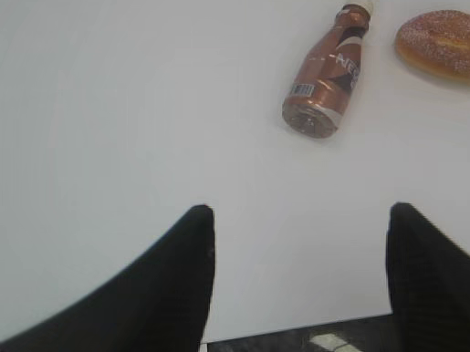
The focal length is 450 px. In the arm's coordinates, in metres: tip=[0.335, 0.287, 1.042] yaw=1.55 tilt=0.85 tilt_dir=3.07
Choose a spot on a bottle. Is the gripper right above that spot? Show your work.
Bottle: at (329, 78)
Where the gripper would land: (277, 317)
Offset right in the picture ≈ 0.042 m
Offset up in the picture ≈ 0.200 m
Picture right, in the arm's axes = (cos(yaw), sin(yaw)) = (cos(1.55), sin(1.55)) = (0.021, 1.000)
Picture up, in the arm's axes = (-sin(yaw), cos(yaw)) = (-1.000, 0.021)
Move = offset right × picture right + offset up × picture up = 0.042 × (0.021, 1.000) + 0.200 × (-1.000, 0.021) = (-0.199, 0.046) m
Goal = tip + move = (0.335, 0.287) + (-0.199, 0.046) = (0.136, 0.333) m
Length of the move = √((-0.199)² + 0.046²) = 0.204 m
Lined up (within 0.02 m)? 0.204 ≥ 0.02, so no
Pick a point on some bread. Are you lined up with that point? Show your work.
Bread: at (454, 46)
Where the gripper would land: (277, 317)
Offset right in the picture ≈ 0.166 m
Offset up in the picture ≈ 0.242 m
Picture right, in the arm's axes = (cos(yaw), sin(yaw)) = (cos(1.55), sin(1.55)) = (0.021, 1.000)
Picture up, in the arm's axes = (-sin(yaw), cos(yaw)) = (-1.000, 0.021)
Move = offset right × picture right + offset up × picture up = 0.166 × (0.021, 1.000) + 0.242 × (-1.000, 0.021) = (-0.239, 0.171) m
Goal = tip + move = (0.335, 0.287) + (-0.239, 0.171) = (0.096, 0.458) m
Length of the move = √((-0.239)² + 0.171²) = 0.294 m
Lined up (within 0.02 m)? 0.294 ≥ 0.02, so no
